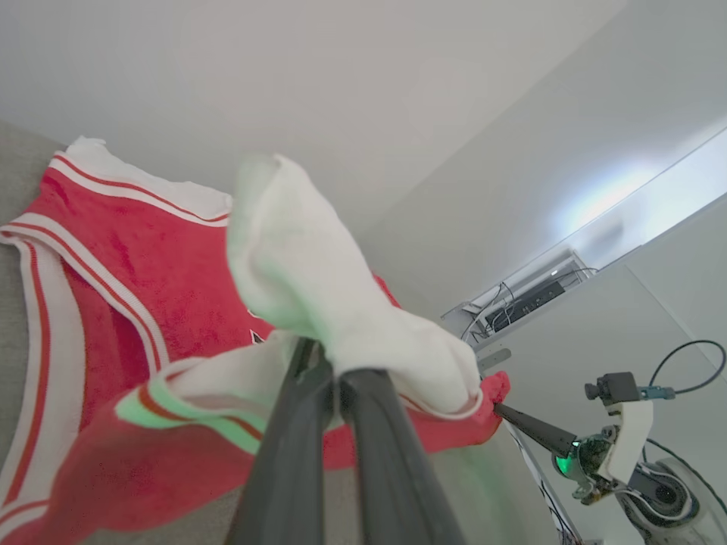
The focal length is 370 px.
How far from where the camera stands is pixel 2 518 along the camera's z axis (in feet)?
0.395

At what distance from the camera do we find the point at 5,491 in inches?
4.96

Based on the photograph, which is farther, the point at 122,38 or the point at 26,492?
the point at 122,38

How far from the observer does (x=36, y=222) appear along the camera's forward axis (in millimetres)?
203

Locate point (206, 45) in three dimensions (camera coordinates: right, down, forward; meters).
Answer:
(-0.172, -0.249, 0.382)

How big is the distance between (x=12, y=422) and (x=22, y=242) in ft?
0.343

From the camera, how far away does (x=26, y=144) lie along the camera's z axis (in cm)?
23.9

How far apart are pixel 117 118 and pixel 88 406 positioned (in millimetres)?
360

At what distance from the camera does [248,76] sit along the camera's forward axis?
43.2cm

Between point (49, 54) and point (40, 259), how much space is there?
264 millimetres

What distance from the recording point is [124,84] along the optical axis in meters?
0.369

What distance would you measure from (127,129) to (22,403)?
367 mm

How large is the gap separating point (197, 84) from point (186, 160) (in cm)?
10.4

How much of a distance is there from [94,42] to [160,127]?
0.109 meters

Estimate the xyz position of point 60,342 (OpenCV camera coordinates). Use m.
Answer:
(-0.154, 0.036, 0.175)

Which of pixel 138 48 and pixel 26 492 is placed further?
pixel 138 48

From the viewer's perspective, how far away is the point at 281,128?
510mm

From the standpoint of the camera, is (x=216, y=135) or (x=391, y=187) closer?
(x=216, y=135)

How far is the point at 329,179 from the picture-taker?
633mm

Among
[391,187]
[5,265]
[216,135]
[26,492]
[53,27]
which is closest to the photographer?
[26,492]

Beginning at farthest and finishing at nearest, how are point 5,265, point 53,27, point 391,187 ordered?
point 391,187, point 53,27, point 5,265

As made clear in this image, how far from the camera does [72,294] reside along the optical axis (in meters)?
0.195

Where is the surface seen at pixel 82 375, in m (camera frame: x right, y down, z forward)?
(-0.140, 0.052, 0.173)
